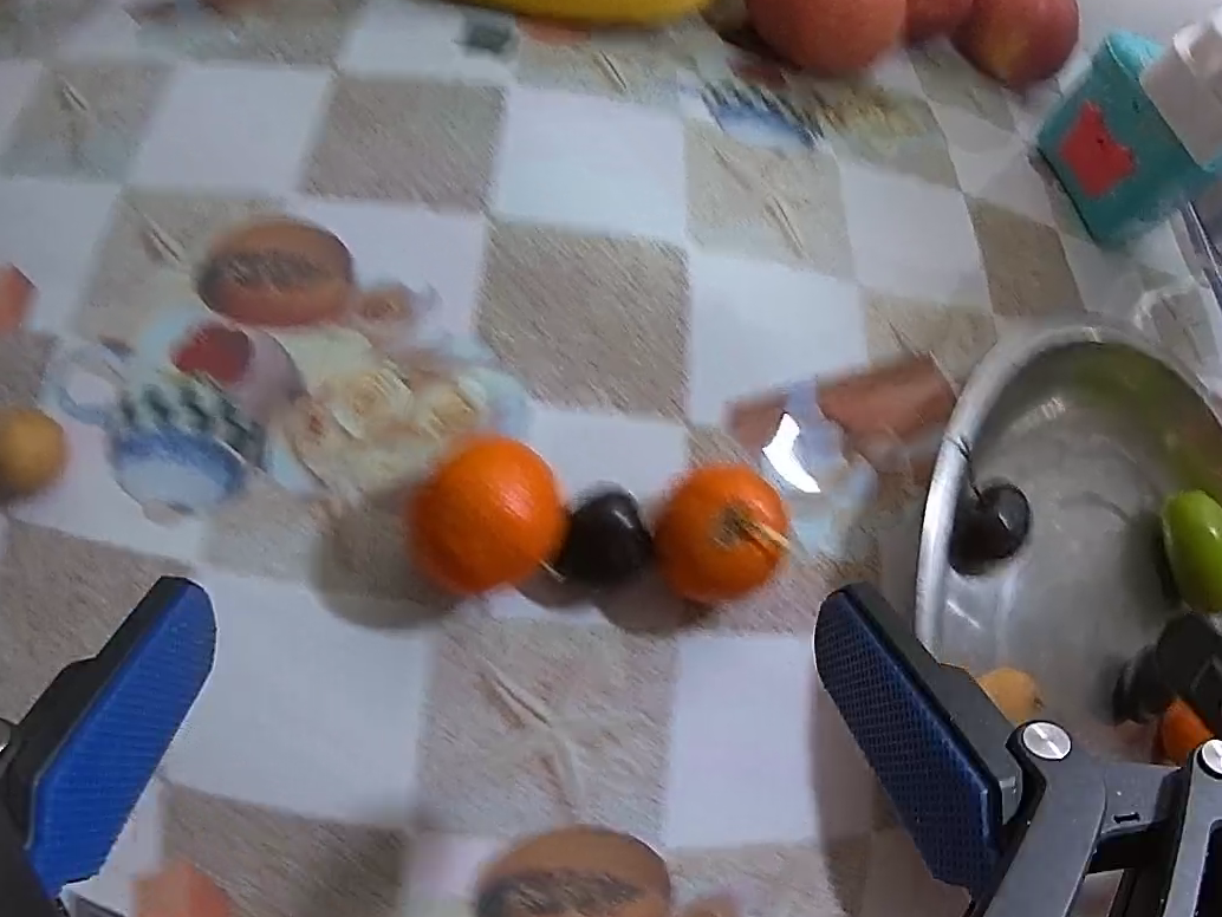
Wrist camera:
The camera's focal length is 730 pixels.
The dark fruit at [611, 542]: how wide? That'd be about 2.7 centimetres.
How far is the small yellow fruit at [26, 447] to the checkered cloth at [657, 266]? Roughly 20.4 centimetres in a straight line.
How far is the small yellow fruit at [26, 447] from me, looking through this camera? The small yellow fruit at [26, 447] sits about 17.1 centimetres away.
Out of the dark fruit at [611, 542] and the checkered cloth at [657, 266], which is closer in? The dark fruit sits closer.
